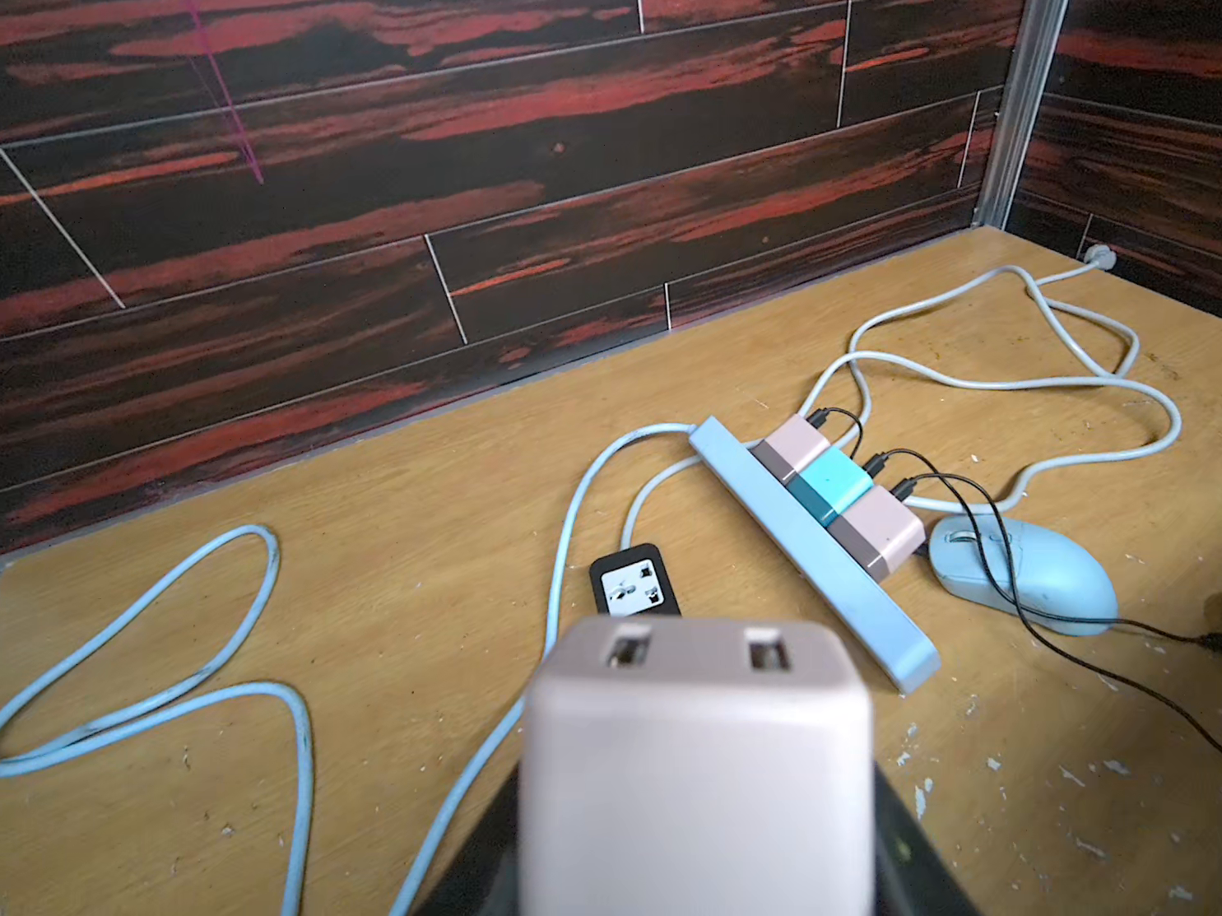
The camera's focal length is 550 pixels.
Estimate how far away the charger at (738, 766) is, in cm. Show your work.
Actual size ~ 4.1 cm
Edge pixels: (520, 766), (874, 766)
Size in the image = 874 - 520 = 354 px
Depth = focal length * actual size / size in the image = 550 * 4.1 / 354 = 6.4 cm
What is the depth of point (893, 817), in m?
0.074
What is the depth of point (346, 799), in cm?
30.3
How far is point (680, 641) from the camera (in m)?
0.075
